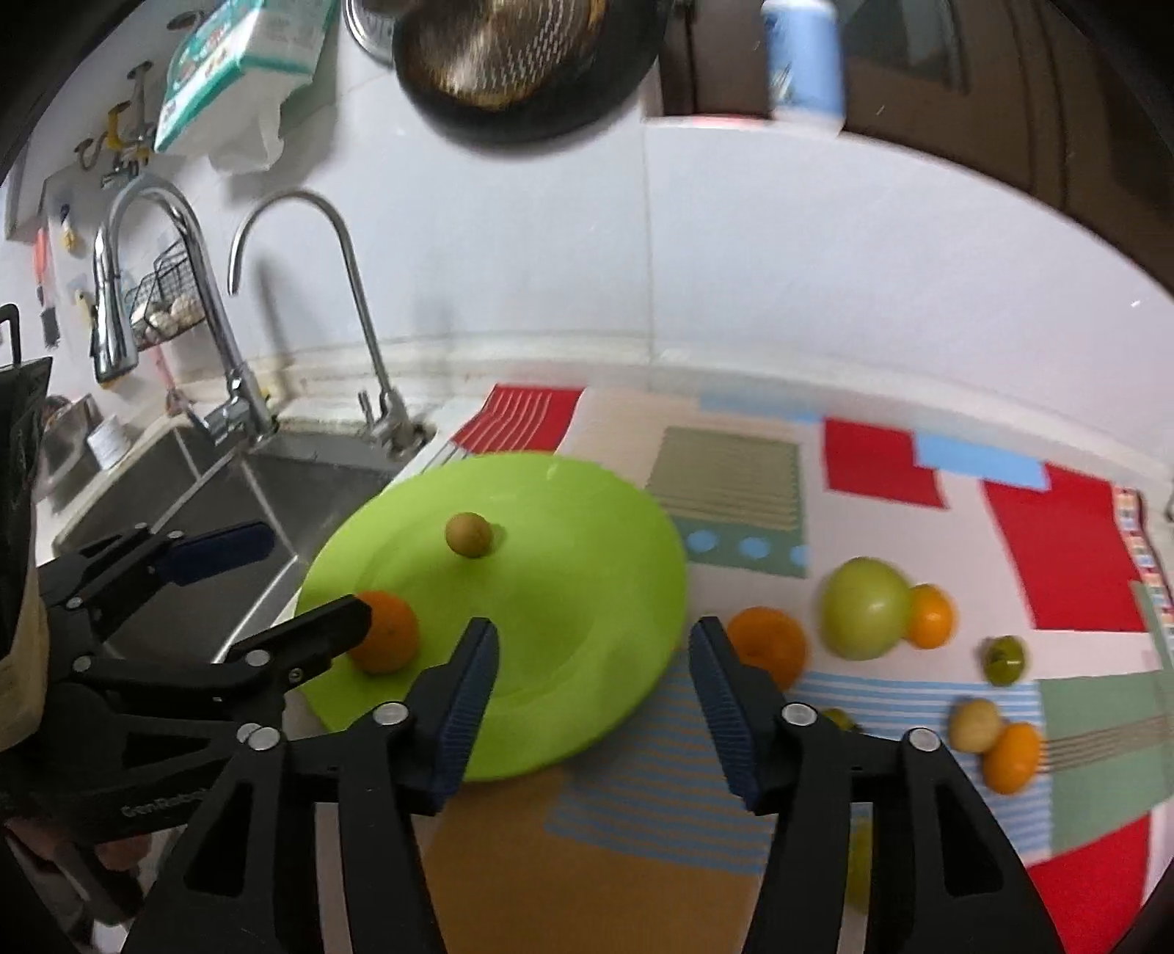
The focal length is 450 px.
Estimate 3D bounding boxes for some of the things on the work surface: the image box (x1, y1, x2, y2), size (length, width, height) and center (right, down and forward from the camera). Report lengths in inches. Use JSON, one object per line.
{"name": "green round fruit", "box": [821, 557, 913, 660], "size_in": [1.6, 1.4, 1.9], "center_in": [5.1, 2.6, 7.0]}

